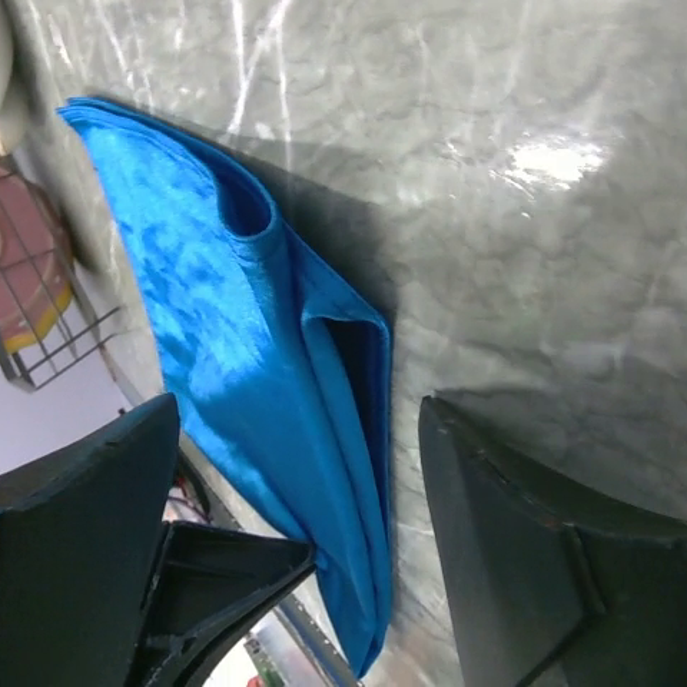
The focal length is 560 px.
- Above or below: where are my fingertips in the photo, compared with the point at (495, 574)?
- Above
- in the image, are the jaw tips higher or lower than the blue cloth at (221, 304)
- Lower
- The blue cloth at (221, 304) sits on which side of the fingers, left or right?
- Left
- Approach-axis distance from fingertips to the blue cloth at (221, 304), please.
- 95mm
